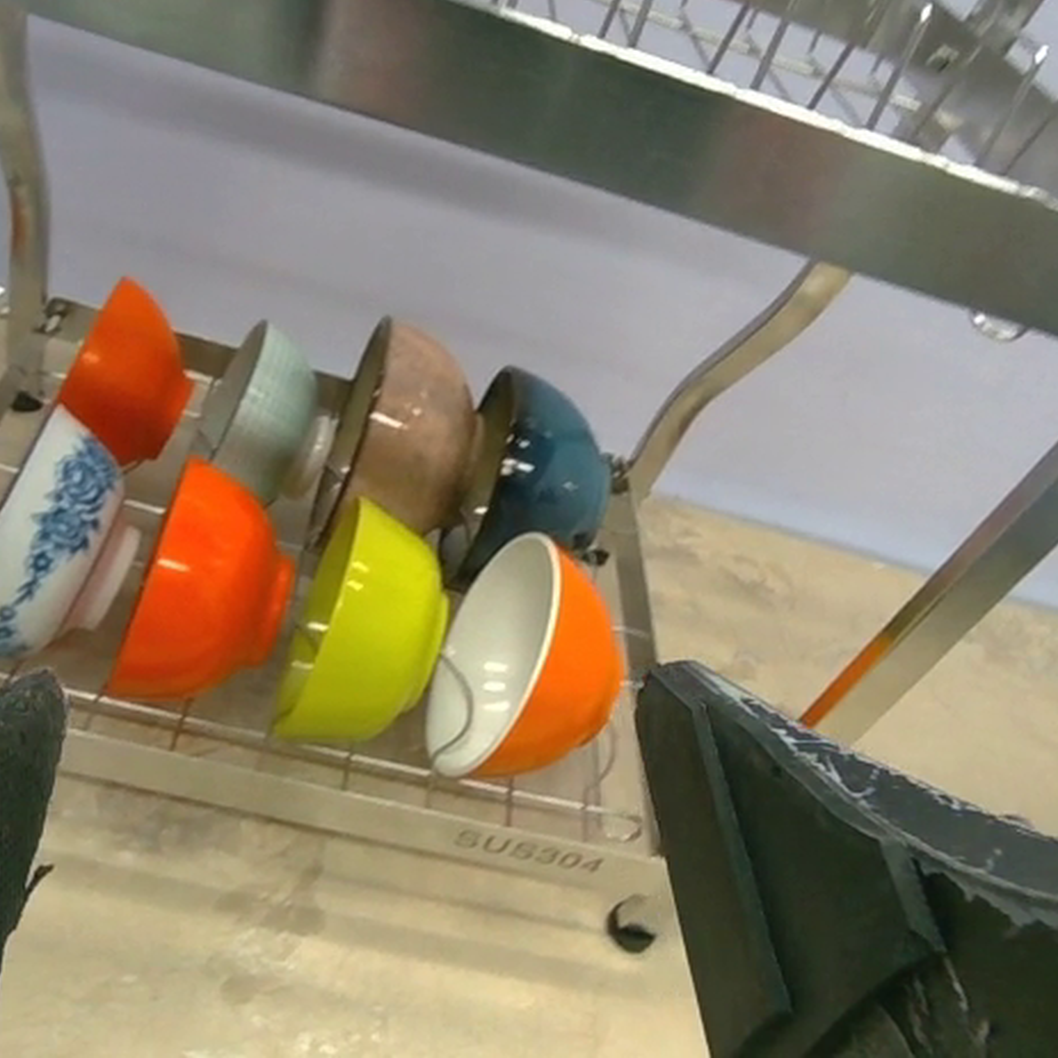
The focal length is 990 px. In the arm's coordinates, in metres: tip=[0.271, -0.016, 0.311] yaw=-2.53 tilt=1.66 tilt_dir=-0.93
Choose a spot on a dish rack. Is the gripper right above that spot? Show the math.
Dish rack: pixel (670, 87)
Where the gripper would land: below the picture
Offset right in the picture ≈ 0.045 m
Offset up in the picture ≈ 0.126 m
Picture right, in the arm's axes = (cos(yaw), sin(yaw)) = (cos(-2.53), sin(-2.53)) = (-0.819, -0.574)
Picture up, in the arm's axes = (-sin(yaw), cos(yaw)) = (0.574, -0.819)
Move = offset right * picture right + offset up * picture up = 0.045 * (-0.819, -0.574) + 0.126 * (0.574, -0.819) = (0.035, -0.129) m
Goal = tip + move = (0.271, -0.016) + (0.035, -0.129) = (0.306, -0.145) m
Length of the move = sqrt(0.035^2 + (-0.129)^2) = 0.134 m
Lined up (within 0.02 m)? 0.134 >= 0.02, so no
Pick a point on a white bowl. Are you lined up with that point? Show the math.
White bowl: pixel (51, 533)
Where the gripper would land: below the picture
Offset right in the picture ≈ -0.089 m
Offset up in the picture ≈ 0.185 m
Picture right, in the arm's axes = (cos(yaw), sin(yaw)) = (cos(-2.53), sin(-2.53)) = (-0.819, -0.574)
Picture up, in the arm's axes = (-sin(yaw), cos(yaw)) = (0.574, -0.819)
Move = offset right * picture right + offset up * picture up = -0.089 * (-0.819, -0.574) + 0.185 * (0.574, -0.819) = (0.179, -0.100) m
Goal = tip + move = (0.271, -0.016) + (0.179, -0.100) = (0.450, -0.116) m
Length of the move = sqrt(0.179^2 + (-0.100)^2) = 0.205 m
Lined up (within 0.02 m)? 0.205 >= 0.02, so no
